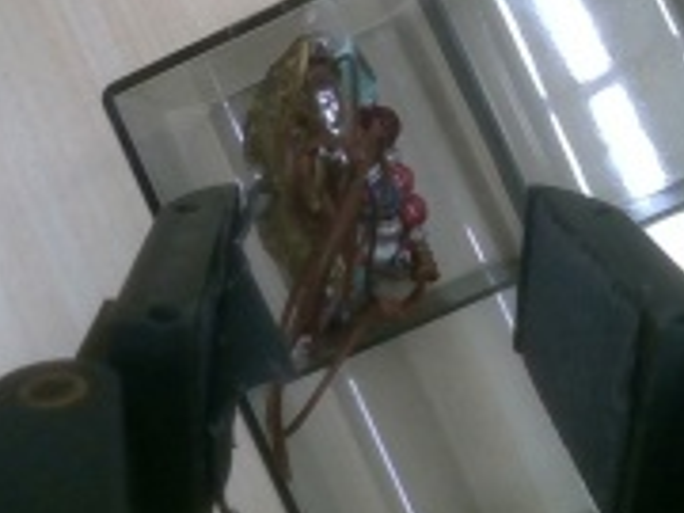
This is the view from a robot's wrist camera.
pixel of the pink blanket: No pink blanket in this image.
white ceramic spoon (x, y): Not in view.
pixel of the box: 678,81
